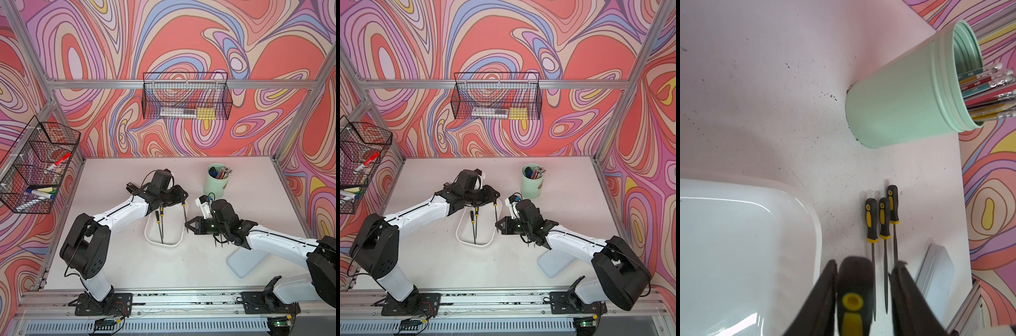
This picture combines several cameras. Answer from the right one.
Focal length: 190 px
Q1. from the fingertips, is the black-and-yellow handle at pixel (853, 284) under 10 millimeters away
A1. no

